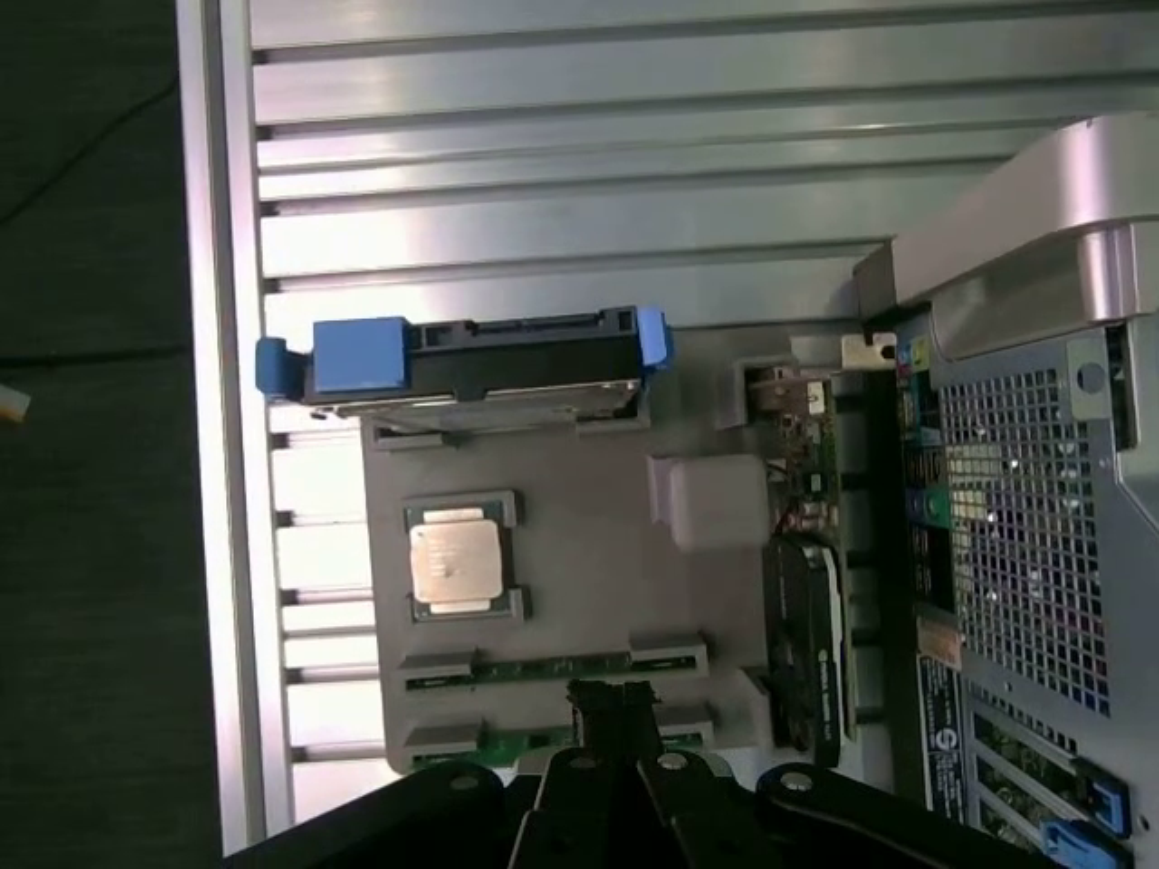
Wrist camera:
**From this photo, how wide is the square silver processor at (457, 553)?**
42 millimeters.

